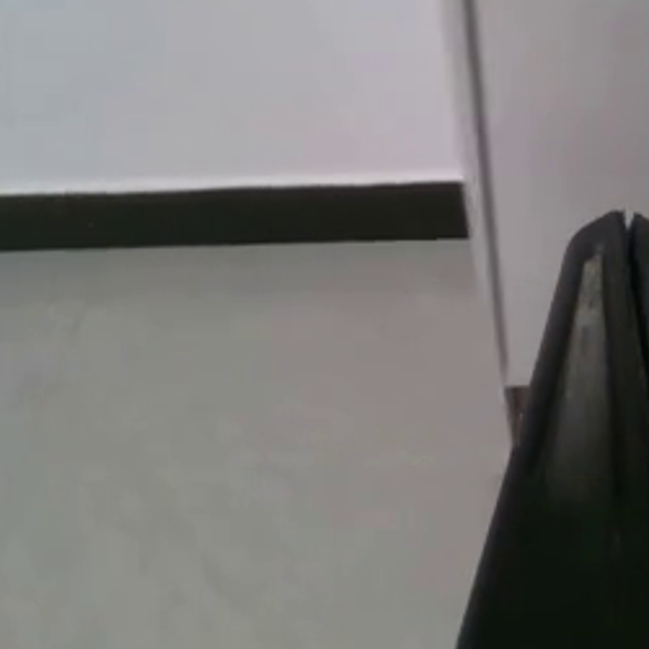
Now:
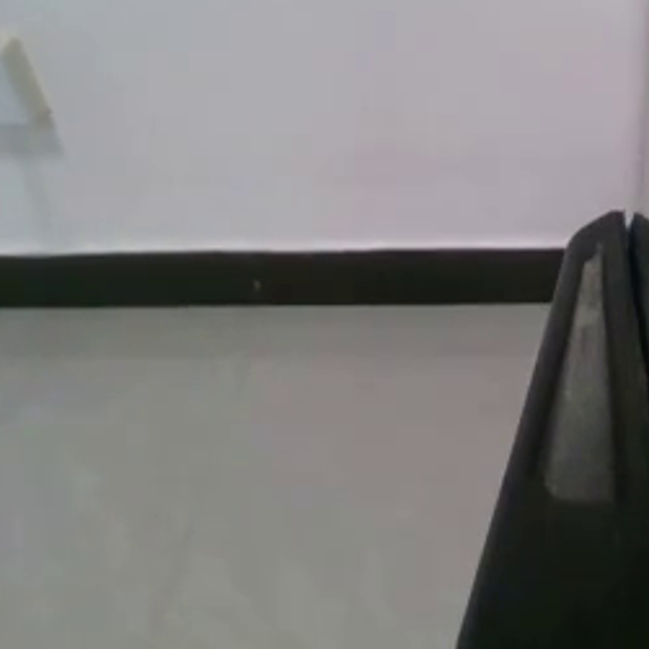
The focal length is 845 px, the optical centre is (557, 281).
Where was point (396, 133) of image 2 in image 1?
[198, 64]
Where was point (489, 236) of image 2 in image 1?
[325, 174]
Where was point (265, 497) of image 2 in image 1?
[78, 466]
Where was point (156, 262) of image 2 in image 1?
out of view
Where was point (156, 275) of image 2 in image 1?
out of view
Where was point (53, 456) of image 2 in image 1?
out of view
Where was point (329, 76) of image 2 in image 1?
[107, 1]
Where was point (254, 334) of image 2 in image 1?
[82, 283]
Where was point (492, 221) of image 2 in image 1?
[325, 157]
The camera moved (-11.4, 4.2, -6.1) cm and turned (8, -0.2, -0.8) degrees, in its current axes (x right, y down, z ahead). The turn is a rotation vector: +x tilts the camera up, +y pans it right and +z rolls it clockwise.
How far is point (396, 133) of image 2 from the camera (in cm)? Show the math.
Same point in image 1: (198, 64)
Lens distortion: small
Without the rotation = (198, 64) rotated by (-8, 0.2, 0.8) degrees = (213, 182)
Parallax in x = 213 − 396 = -183 px
Pixels from centre = 213 − 557 = -344 px
Depth = (focal length × move right − pixels from centre × move ahead) ÷ parallax = (845 × (-11.4) − (-344) × (-6.1)) ÷ (-183) = (-9633 − 2098.4) ÷ (-183) = -11731.4 ÷ (-183) = 64.1 cm
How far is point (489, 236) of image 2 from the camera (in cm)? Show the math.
Same point in image 1: (325, 174)
Lens distortion: small
Without the rotation = (325, 174) rotated by (-8, 0.2, 0.8) degrees = (331, 289)
Parallax in x = 331 − 489 = -158 px
Pixels from centre = 331 − 557 = -226 px
Depth = (focal length × move right − pixels from centre × move ahead) ÷ parallax = (845 × (-11.4) − (-226) × (-6.1)) ÷ (-158) = (-9633 − 1378.6) ÷ (-158) = -11011.6 ÷ (-158) = 69.7 cm
